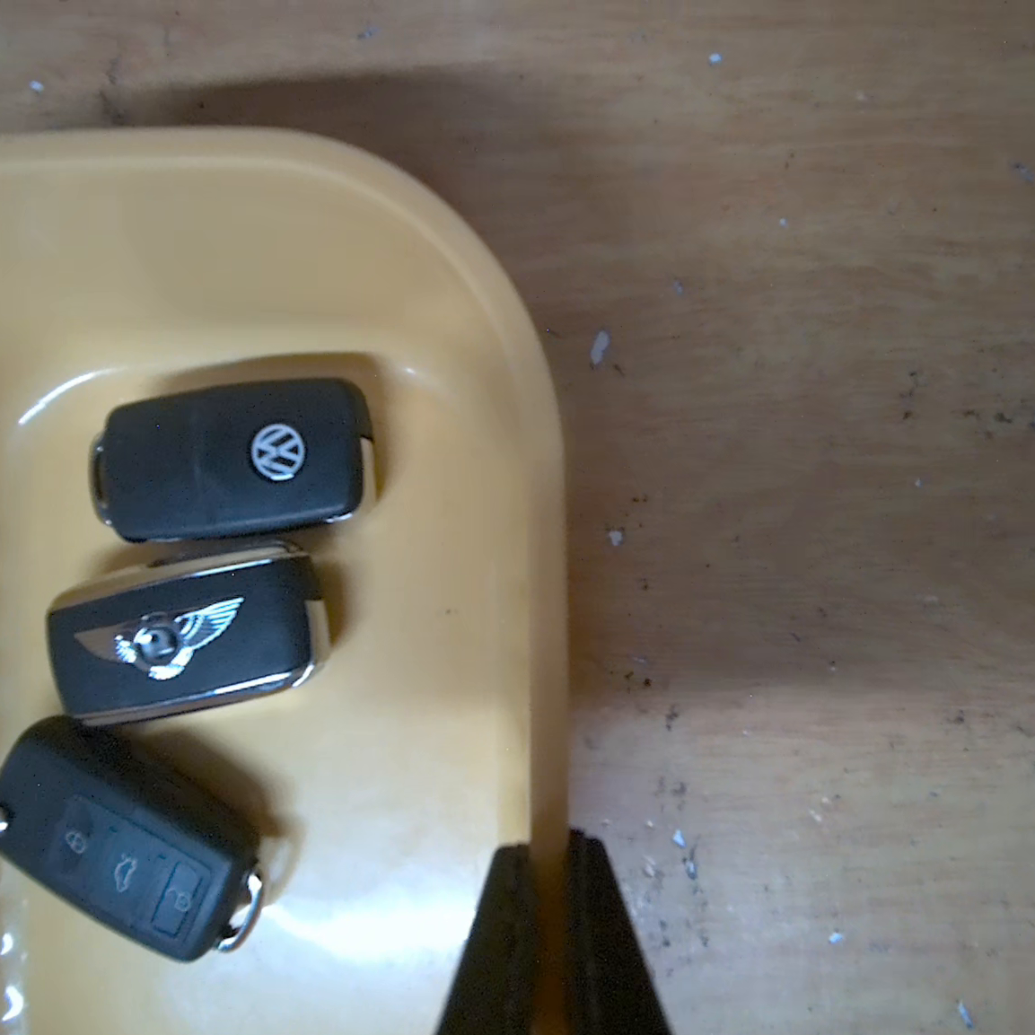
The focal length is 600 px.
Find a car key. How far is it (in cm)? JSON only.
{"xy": [96, 817], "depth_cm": 13.6}
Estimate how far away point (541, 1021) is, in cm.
7.1
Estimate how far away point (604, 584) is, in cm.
15.3
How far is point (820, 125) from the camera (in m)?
0.15
